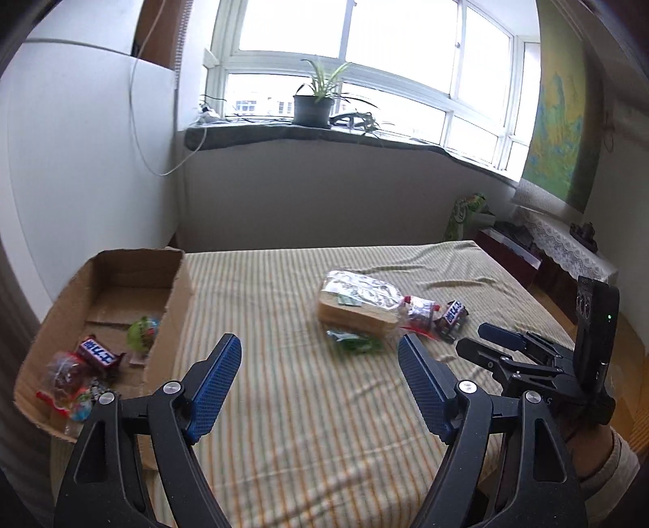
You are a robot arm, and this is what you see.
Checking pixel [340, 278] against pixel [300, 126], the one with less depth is pixel [340, 278].
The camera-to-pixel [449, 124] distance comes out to 1450 millimetres.
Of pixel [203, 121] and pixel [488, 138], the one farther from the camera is pixel [488, 138].
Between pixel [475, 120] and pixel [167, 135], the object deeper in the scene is pixel [475, 120].
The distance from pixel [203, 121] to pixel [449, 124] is 1655 millimetres.
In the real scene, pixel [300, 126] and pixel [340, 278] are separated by 591 millimetres, point to point.
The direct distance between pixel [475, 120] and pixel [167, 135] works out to 2071 millimetres.
